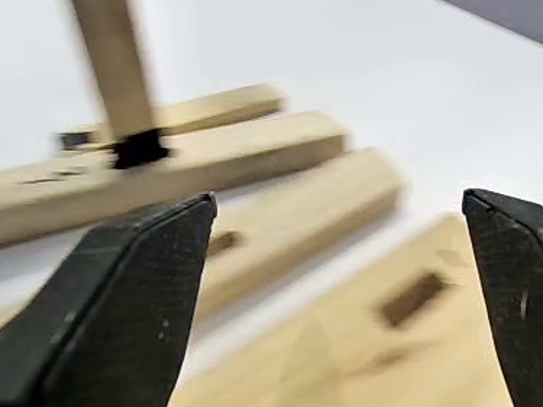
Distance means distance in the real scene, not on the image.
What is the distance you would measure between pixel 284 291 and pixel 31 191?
126 millimetres

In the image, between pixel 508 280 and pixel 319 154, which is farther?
pixel 319 154

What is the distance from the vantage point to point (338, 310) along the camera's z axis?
166 millimetres

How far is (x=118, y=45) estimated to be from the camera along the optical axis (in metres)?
0.20

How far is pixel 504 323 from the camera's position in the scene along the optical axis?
0.254ft

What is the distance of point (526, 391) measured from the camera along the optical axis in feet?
0.23

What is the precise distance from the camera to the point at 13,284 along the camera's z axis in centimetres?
20.7

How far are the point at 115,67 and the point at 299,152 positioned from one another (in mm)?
108

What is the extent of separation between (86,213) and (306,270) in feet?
0.37

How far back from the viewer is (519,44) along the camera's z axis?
16.03 inches

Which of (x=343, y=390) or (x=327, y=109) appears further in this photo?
(x=327, y=109)

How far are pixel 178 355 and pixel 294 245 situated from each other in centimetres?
11.6

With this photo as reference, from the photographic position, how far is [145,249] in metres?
0.08

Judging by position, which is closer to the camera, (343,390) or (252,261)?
(343,390)

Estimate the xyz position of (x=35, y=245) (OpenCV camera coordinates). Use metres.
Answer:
(-0.108, 0.019, 0.223)

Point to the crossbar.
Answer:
(107, 13)

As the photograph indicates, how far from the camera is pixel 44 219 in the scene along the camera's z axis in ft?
0.73

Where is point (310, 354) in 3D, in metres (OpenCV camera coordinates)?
(0.014, 0.052, 0.155)
